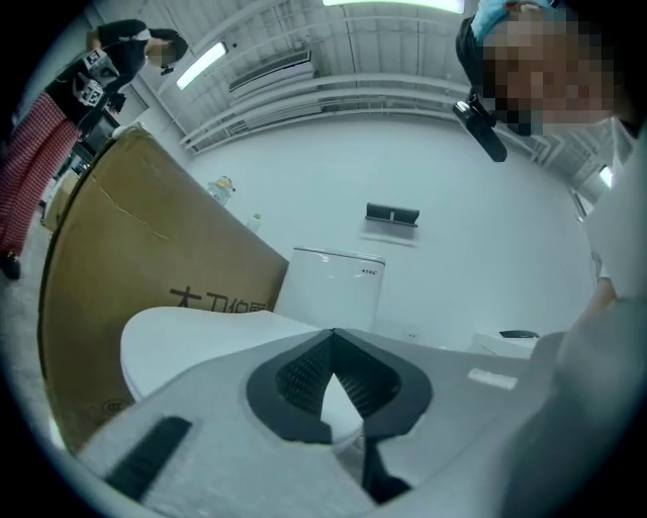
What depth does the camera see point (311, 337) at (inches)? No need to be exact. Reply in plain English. Looking through the camera, point (311, 337) is about 4 inches away.
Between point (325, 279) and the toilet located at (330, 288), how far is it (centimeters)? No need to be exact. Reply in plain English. Taking depth into account, the toilet located at (330, 288) and point (325, 279) are 4 centimeters apart.
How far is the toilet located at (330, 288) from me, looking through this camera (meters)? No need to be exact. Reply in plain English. Looking through the camera, the toilet located at (330, 288) is about 0.51 meters away.
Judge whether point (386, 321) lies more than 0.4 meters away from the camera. Yes
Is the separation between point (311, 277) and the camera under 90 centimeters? Yes
